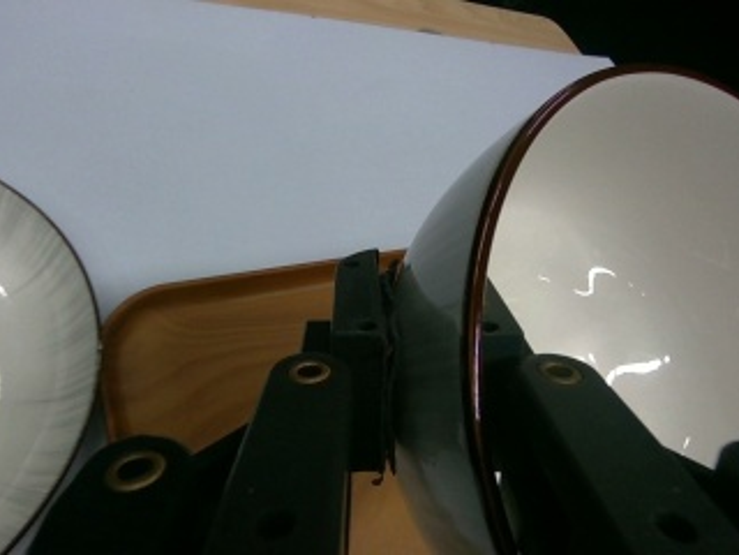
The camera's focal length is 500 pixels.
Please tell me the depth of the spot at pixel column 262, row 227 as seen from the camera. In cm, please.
around 27.2 cm
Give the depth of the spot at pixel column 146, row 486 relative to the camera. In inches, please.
around 2.2 in
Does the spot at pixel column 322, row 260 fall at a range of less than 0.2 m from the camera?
nope
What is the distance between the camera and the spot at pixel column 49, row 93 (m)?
around 0.257 m
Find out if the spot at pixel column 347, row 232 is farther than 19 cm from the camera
yep
